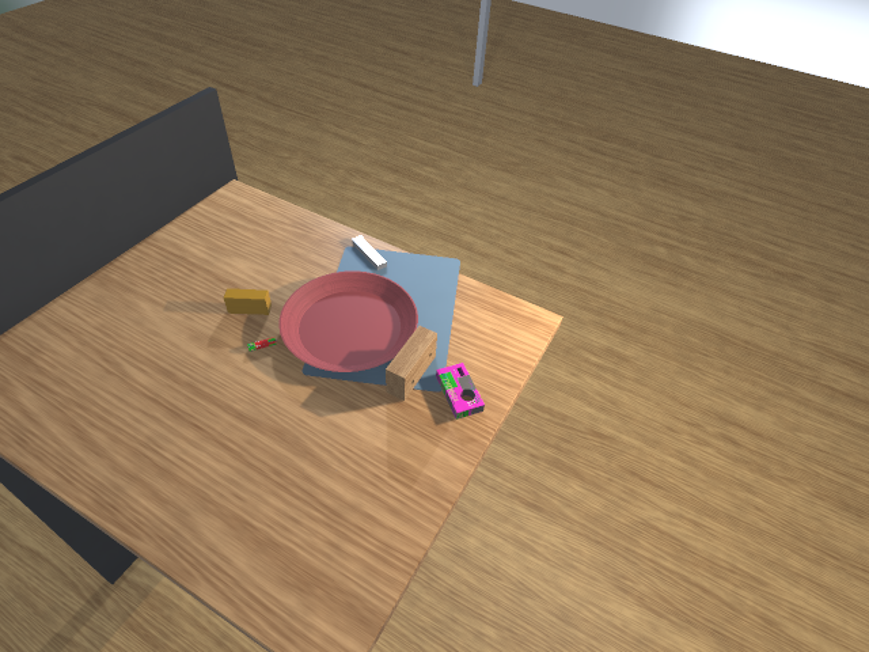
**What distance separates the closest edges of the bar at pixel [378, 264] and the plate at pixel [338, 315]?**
1.6 in

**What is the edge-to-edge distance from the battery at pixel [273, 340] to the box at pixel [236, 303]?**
2.7 in

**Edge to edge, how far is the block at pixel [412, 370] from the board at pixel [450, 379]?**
0.9 in

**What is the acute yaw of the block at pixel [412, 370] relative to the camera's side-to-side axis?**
62 deg

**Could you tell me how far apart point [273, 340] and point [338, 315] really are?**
5.2 in

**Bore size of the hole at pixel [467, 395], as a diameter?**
1.0 in

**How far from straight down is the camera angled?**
42 deg

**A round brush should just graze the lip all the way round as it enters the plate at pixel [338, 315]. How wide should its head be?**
9.9 in

